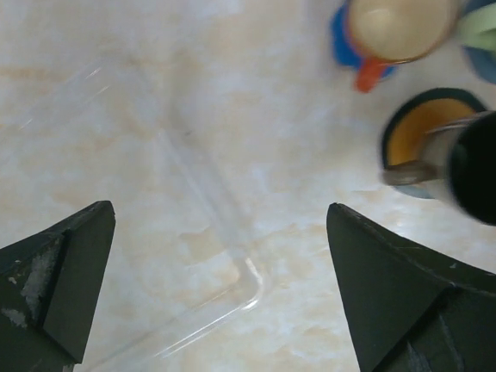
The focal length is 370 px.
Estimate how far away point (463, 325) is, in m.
0.065
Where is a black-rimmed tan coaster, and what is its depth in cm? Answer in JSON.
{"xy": [440, 105], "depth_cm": 28.9}
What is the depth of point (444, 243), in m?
0.300
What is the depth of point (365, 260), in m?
0.109
